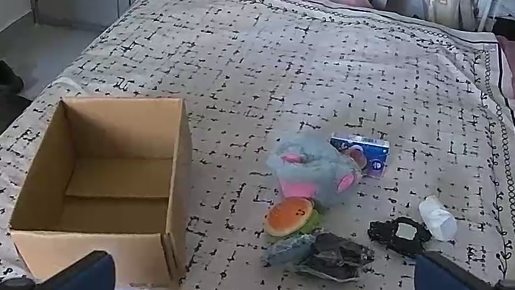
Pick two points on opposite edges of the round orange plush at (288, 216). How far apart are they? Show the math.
Physical span ≈ 5.7 cm
Edges: (264, 229), (313, 204)
Span in pixels = √((313 − 264)² + (229 − 204)²) = 55 px
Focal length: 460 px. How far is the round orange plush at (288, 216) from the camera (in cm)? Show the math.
Distance from the camera = focal length × physical span ÷ span in pixels = 460 × 5.7 ÷ 55 = 47.7 cm
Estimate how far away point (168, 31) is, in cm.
82.5
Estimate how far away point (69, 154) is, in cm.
52.7
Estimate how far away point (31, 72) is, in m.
1.52
